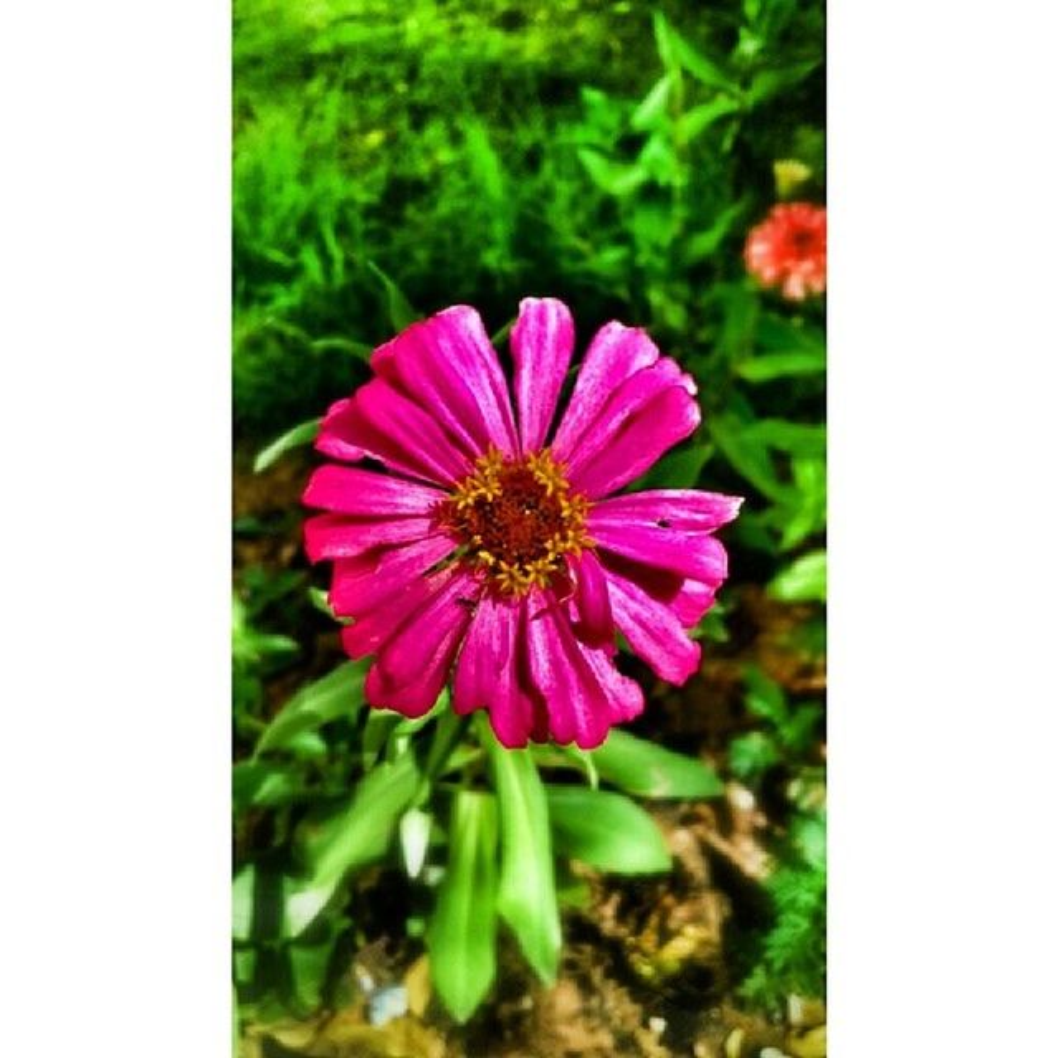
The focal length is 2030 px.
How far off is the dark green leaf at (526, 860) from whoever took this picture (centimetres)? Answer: 32.2 centimeters
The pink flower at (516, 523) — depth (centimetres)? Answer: 31.9 centimeters
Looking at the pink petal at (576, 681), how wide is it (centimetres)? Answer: 1.2 centimeters
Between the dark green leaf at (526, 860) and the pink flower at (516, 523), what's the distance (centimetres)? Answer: 5.4 centimeters
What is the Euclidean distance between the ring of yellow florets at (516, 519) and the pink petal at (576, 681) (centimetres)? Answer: 2.7 centimeters
